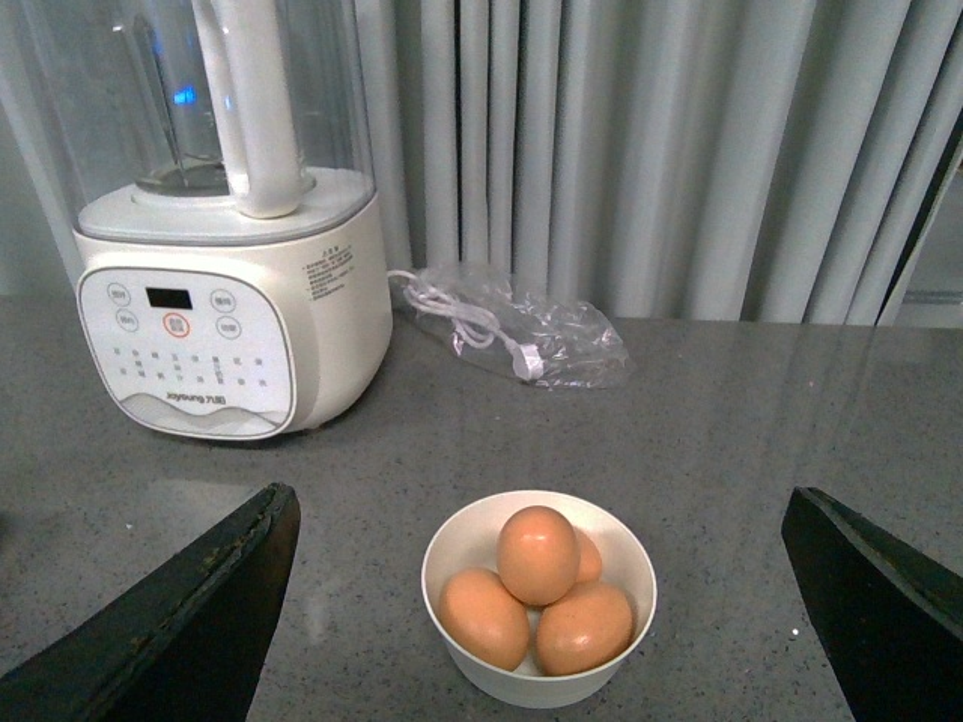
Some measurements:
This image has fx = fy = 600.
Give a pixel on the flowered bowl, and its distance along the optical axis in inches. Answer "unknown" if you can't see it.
unknown
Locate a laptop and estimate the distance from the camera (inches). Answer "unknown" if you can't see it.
unknown
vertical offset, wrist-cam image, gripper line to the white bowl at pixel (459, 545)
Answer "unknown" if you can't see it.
7.3 in down.
